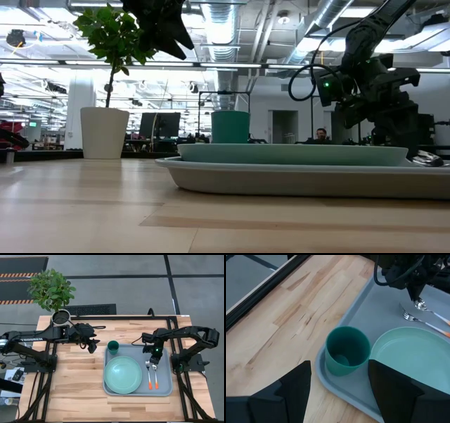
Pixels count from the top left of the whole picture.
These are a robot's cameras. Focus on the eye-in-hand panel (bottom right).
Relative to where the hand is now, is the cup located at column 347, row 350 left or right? right
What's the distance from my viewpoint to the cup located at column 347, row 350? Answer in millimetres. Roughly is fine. 333 mm
